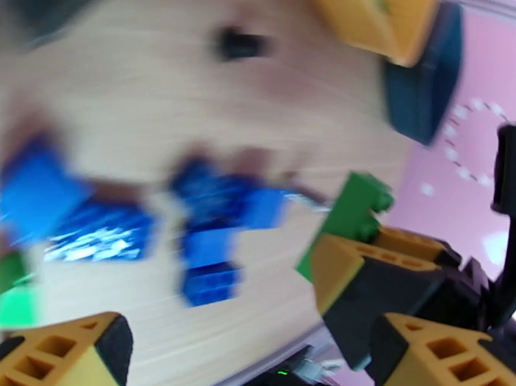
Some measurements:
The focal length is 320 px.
Prompt: Always grabbing the rightmost remaining item in view, which of the small black bolt at (236, 46) or the small green lego at (364, 196) gets picked second?
Response: the small black bolt

Prompt: Of the small green lego at (364, 196) and the small black bolt at (236, 46), how many sit further right in the photo than the small black bolt at (236, 46): none or one?
Response: one

